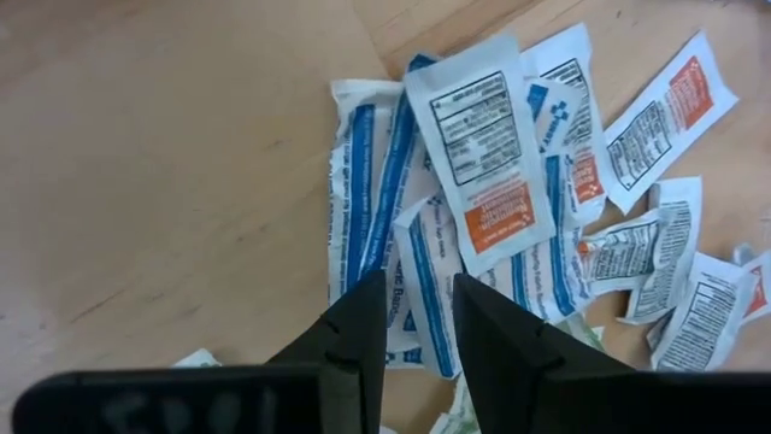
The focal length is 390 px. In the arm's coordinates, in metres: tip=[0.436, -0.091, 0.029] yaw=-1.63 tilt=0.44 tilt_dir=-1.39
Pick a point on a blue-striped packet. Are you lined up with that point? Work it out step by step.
Blue-striped packet: at (368, 205)
Spot straight below the gripper: (419, 283)
Gap right in the picture ~ -0.013 m
Gap up in the picture ~ 0.023 m
Picture right, in the arm's axes = (cos(yaw), sin(yaw)) = (cos(-1.63), sin(-1.63)) = (-0.059, -0.998)
Picture up, in the arm's axes = (-sin(yaw), cos(yaw)) = (0.998, -0.059)
Move = gap right * picture right + gap up * picture up = -0.013 * (-0.059, -0.998) + 0.023 * (0.998, -0.059) = (0.024, 0.012) m
Target = tip + move = (0.436, -0.091) + (0.024, 0.012) = (0.460, -0.079) m
Length of the move = sqrt(0.024**2 + 0.012**2) = 0.027 m
Lined up (within 0.02 m)? 0.027 >= 0.02, so no
